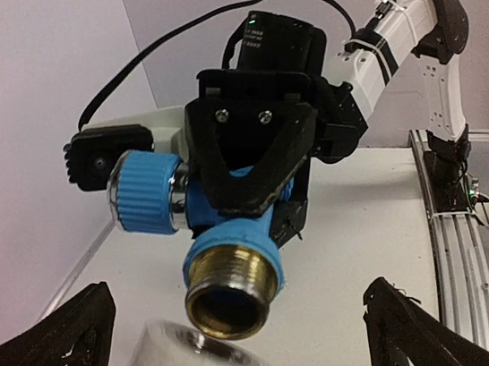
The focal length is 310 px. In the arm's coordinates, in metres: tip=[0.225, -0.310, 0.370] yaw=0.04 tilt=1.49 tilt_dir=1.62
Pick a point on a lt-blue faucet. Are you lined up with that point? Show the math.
Lt-blue faucet: pixel (222, 239)
Going straight down, the gripper lands at: (243, 302)
Gap right in the picture: about 0.000 m
Gap up in the picture: about 0.003 m
Picture right, in the arm's axes = (cos(yaw), sin(yaw)) = (cos(0.04), sin(0.04)) = (0.999, 0.040)
Picture up, in the arm's axes = (-sin(yaw), cos(yaw)) = (-0.040, 0.999)
Move = gap right * picture right + gap up * picture up = 0.000 * (0.999, 0.040) + 0.003 * (-0.040, 0.999) = (0.000, 0.003) m
New position = tip + move = (0.225, -0.310) + (0.000, 0.003) = (0.225, -0.307) m
Distance to move = sqrt(0.000^2 + 0.003^2) = 0.003 m
Lined up (within 0.02 m)? 0.003 < 0.02, so yes
